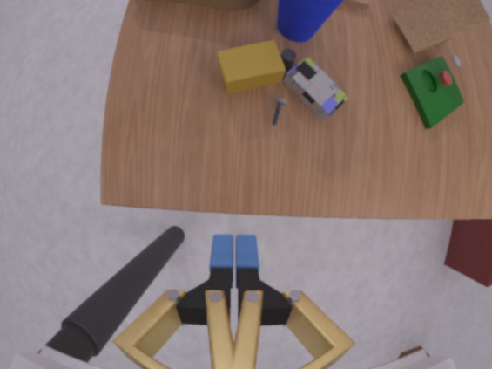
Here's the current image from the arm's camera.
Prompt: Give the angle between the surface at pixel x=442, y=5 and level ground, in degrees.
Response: 55

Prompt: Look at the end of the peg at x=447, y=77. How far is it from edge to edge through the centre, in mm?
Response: 24

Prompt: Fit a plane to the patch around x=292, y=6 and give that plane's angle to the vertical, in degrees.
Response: 6

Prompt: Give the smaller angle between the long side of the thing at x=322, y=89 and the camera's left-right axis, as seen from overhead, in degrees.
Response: 45

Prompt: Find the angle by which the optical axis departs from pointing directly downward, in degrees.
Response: 4

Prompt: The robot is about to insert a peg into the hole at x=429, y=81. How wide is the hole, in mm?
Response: 39

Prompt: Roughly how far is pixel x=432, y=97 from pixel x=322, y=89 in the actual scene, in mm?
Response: 203

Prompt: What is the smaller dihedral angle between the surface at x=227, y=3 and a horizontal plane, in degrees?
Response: 90

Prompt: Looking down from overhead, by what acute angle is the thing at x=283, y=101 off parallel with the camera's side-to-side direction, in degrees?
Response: 74

